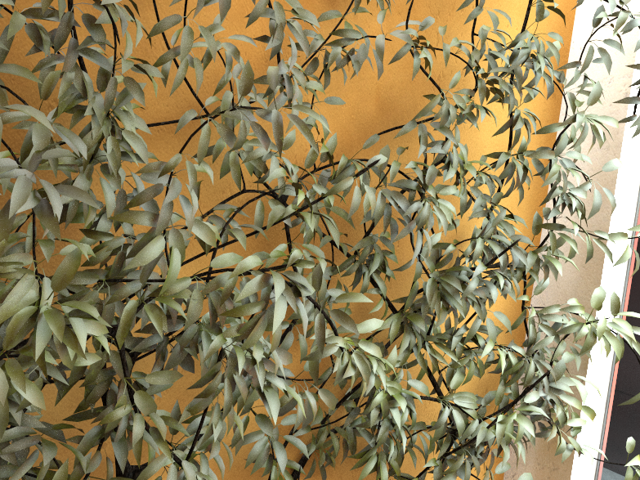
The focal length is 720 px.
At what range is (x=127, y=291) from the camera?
1.27 m

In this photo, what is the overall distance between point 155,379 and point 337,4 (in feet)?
3.58

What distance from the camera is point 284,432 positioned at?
1920 mm

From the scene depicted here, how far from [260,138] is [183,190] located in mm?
531

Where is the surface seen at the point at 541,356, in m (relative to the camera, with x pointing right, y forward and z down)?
(0.60, 1.96, 0.31)

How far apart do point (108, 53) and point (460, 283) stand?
39.4 inches

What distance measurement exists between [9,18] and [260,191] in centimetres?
62

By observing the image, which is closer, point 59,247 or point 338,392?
point 59,247

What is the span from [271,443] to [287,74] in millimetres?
891

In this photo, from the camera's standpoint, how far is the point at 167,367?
137 centimetres

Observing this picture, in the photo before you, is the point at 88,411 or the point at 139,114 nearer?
the point at 88,411

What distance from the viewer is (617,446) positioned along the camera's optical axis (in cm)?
557

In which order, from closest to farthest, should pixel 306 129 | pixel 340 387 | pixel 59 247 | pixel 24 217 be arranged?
pixel 306 129 → pixel 24 217 → pixel 59 247 → pixel 340 387

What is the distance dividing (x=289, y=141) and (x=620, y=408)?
4893 mm

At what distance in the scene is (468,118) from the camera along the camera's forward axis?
179 centimetres

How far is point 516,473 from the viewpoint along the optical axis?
2357 millimetres

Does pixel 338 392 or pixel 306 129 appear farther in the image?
pixel 338 392

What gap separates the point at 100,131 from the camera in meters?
1.33

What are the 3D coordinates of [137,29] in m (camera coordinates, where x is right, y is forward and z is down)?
(-0.30, 1.17, -0.34)

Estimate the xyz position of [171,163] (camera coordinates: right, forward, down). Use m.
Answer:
(-0.24, 1.18, -0.12)

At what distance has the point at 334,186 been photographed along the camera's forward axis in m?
1.42

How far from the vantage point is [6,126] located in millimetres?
1473

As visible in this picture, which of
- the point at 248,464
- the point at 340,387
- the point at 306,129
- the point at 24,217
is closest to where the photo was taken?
the point at 306,129
